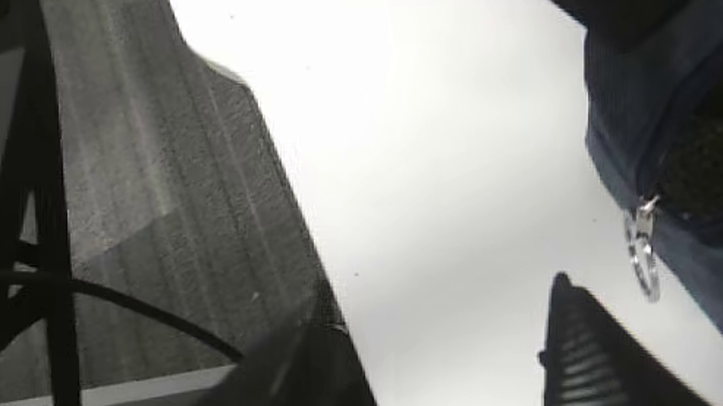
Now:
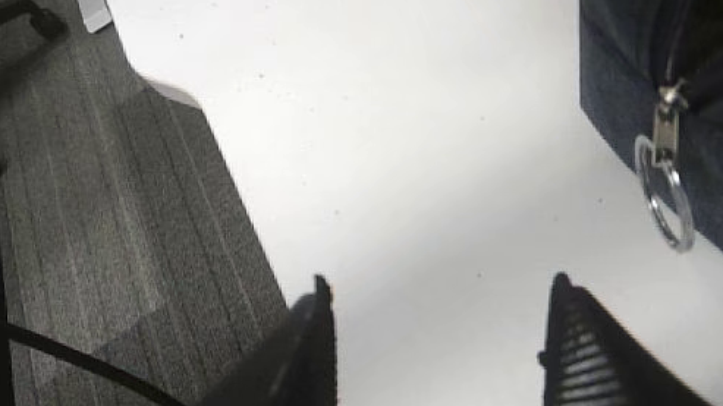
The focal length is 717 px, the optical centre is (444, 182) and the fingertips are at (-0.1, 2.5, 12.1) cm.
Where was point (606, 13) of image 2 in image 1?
[607, 135]
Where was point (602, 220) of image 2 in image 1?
[593, 240]
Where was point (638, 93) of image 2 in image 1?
[626, 189]
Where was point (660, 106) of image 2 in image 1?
[641, 209]
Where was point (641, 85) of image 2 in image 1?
[628, 187]
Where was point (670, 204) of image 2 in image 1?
[645, 263]
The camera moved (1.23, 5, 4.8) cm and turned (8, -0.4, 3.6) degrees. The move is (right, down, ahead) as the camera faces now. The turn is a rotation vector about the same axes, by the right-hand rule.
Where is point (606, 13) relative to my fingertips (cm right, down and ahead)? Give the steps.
Match in image 1: (607, 135)
Lens distortion: small
With the camera's turn undone = (607, 135) rotated by (-8, 0.4, -3.6) degrees = (612, 225)
Shift in y = 225 - 13 = 212 px
Pixels from centre = 225 - 182 = 43 px
Depth = (focal length * move down - pixels from centre * move ahead) / shift = (717 * 5 - 43 * 4.8) / 212 = (3585 - 206.4) / 212 = 3378.6 / 212 = 15.9 cm
Right of the camera = (x - centre x) * depth / focal length = (606 - 444) * 15.9 / 717 = 3.6 cm
Down from the camera = (y - centre y) * depth / focal length = (13 - 182) * 15.9 / 717 = -3.7 cm
Offset = (right, down, depth) - fingertips = (3.6, -3.7, 15.9) - (-0.1, 2.5, 12.1) = (3.7, -6.2, 3.8) cm
Between the fingers? no
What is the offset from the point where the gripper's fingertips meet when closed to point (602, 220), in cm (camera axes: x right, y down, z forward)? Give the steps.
Match in image 1: (593, 240)
Lens distortion: small
With the camera's turn undone = (593, 240) rotated by (-8, 0.4, -3.6) degrees = (608, 333)
Shift in y = 333 - 220 = 113 px
Pixels from centre = 333 - 182 = 151 px
Depth = (focal length * move down - pixels from centre * move ahead) / shift = (717 * 5 - 151 * 4.8) / 113 = (3585 - 724.8) / 113 = 2860.2 / 113 = 25.3 cm
Right of the camera = (x - centre x) * depth / focal length = (602 - 444) * 25.3 / 717 = 5.6 cm
Down from the camera = (y - centre y) * depth / focal length = (220 - 182) * 25.3 / 717 = 1.3 cm
Offset = (right, down, depth) - fingertips = (5.6, 1.3, 25.3) - (-0.1, 2.5, 12.1) = (5.7, -1.2, 13.2) cm
Between the fingers? no
